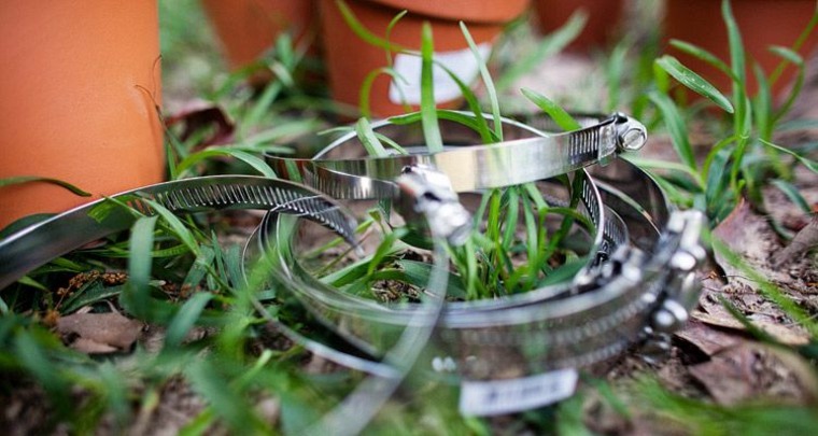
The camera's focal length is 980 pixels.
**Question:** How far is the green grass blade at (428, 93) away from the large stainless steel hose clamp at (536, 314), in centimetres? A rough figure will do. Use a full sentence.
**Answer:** The green grass blade at (428, 93) and the large stainless steel hose clamp at (536, 314) are 9cm apart.

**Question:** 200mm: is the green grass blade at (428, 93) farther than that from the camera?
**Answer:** Yes

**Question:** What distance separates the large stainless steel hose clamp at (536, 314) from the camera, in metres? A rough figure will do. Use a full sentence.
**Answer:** The large stainless steel hose clamp at (536, 314) lies at roughly 0.24m from the camera.

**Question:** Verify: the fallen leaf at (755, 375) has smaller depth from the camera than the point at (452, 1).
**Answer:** Yes

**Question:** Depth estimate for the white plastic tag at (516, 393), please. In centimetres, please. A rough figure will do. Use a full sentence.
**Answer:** Relative to the camera, the white plastic tag at (516, 393) sits at a depth of 24cm.

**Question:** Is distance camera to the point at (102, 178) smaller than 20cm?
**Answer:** No

